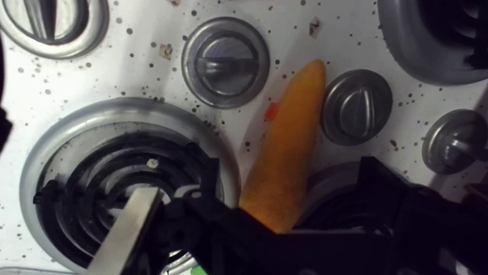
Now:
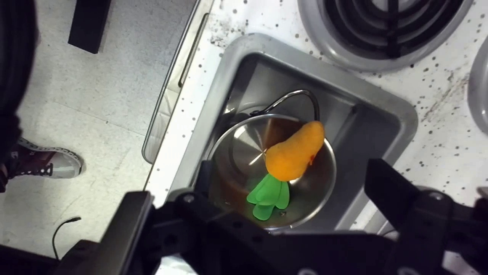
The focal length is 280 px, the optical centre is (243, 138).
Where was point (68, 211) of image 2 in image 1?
out of view
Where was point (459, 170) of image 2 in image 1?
out of view
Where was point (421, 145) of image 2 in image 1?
out of view
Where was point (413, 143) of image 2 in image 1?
out of view
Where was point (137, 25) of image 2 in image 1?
hidden
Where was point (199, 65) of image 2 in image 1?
out of view
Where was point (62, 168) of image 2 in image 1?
out of view
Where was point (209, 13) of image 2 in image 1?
out of view
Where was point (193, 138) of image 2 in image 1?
out of view
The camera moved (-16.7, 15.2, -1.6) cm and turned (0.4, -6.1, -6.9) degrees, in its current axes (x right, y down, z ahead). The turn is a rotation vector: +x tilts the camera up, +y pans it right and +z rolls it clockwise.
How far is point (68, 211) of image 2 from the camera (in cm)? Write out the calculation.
Match in image 1: out of view, so can't triangulate
Estimated depth ~ 94.9 cm
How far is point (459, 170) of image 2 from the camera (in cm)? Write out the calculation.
Match in image 1: out of view, so can't triangulate
Estimated depth ~ 27.4 cm
